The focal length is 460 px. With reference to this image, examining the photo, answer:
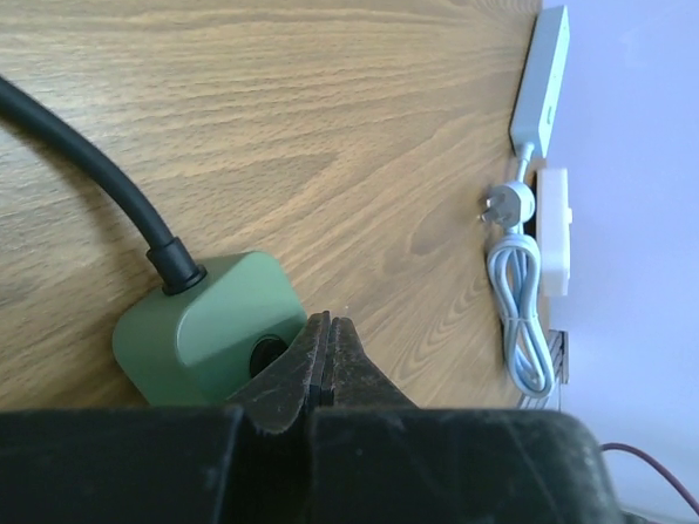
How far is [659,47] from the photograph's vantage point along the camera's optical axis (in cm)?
49.0

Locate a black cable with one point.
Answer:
(75, 140)

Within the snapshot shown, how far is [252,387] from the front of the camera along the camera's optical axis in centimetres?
8.8

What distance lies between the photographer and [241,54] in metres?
0.162

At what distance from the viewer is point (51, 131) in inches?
4.27

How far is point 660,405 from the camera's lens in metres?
0.639

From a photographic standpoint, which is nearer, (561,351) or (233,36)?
(233,36)

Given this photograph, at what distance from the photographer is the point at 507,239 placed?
0.376 metres

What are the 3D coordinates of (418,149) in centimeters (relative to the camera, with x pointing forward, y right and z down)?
(27.8, 4.1, -6.8)

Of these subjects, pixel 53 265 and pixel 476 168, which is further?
pixel 476 168

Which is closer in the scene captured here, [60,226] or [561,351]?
[60,226]

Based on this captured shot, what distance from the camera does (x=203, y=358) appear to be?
0.113 m

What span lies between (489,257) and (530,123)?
13.3 cm

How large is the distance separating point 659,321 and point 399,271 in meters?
0.506

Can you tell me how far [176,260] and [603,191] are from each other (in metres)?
0.581

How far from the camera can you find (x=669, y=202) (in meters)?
0.537

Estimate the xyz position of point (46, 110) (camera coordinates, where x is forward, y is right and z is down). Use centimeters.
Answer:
(10.8, -7.1, -3.6)

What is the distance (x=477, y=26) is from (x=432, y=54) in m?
0.091
